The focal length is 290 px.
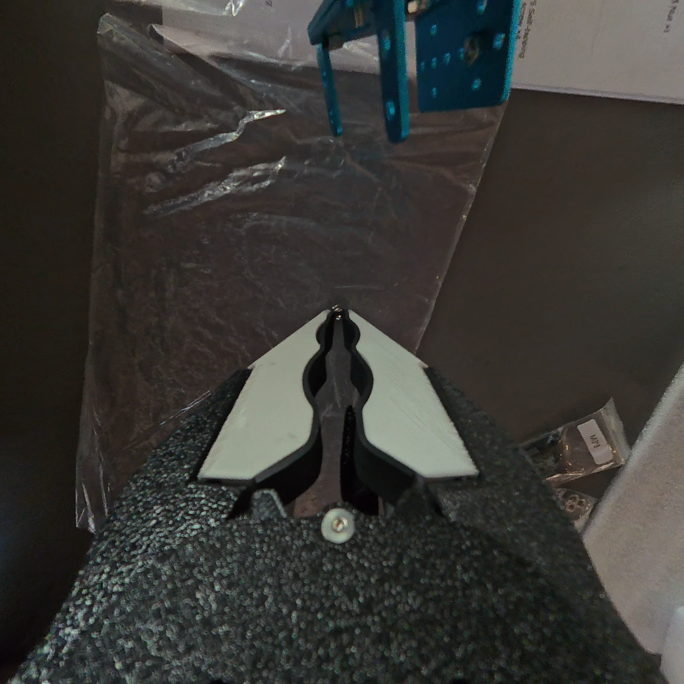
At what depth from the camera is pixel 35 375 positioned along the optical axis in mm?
164

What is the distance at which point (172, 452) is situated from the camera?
6.9 centimetres

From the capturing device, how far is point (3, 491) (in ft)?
0.600

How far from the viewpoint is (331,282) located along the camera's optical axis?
0.152 m

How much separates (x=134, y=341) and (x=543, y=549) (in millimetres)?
190

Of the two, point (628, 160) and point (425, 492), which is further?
point (628, 160)

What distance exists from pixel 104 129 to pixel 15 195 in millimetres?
57

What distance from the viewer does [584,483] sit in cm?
18.1

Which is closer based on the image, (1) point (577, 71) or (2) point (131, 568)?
(2) point (131, 568)

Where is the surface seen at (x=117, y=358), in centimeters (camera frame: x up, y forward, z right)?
(-0.9, 16.2, -12.7)

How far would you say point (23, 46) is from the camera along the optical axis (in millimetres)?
126

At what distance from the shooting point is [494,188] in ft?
0.460

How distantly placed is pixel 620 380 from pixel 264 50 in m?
0.247

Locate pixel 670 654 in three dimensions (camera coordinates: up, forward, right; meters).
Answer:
(-0.220, 0.202, 0.231)

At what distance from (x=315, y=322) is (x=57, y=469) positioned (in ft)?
0.646

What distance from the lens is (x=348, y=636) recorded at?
1.56 inches

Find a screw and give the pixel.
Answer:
[337,309]

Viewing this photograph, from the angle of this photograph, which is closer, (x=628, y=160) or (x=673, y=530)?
(x=628, y=160)
